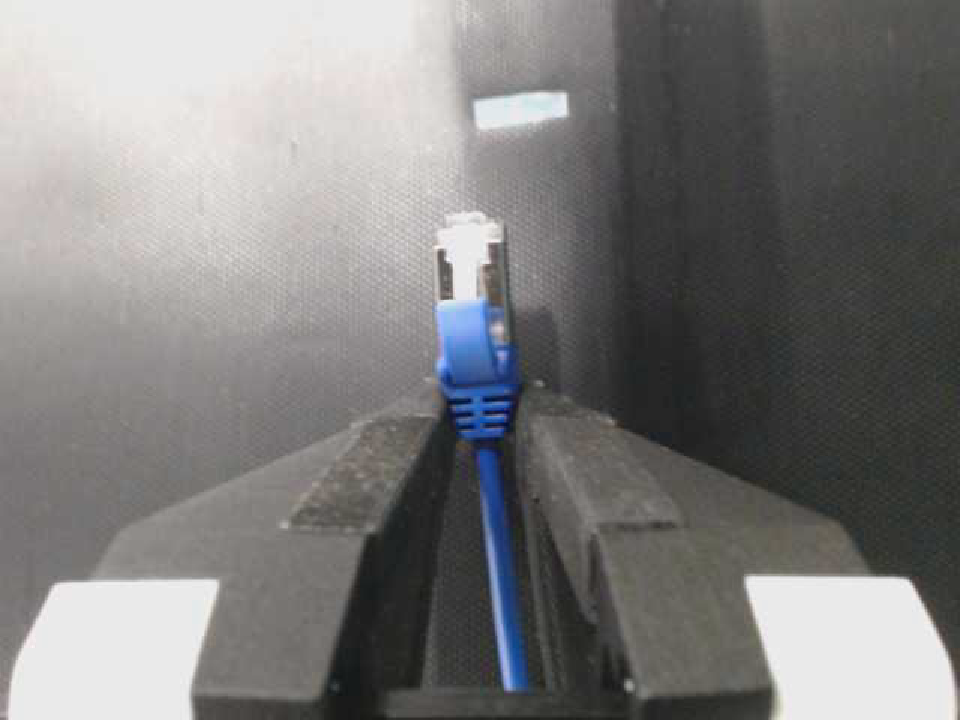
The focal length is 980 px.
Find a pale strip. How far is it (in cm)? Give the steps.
Location: (519, 108)
Edges: (475, 115), (565, 103)
Apparent size = √((565 − 475)² + (115 − 103)²) = 91 px
Physical size ≈ 1.7 cm
Distance from the camera = focal length × physical size ÷ apparent size = 980 × 1.7 ÷ 91 = 18.3 cm
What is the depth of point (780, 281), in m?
0.17
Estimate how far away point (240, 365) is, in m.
0.18
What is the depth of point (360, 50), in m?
0.19
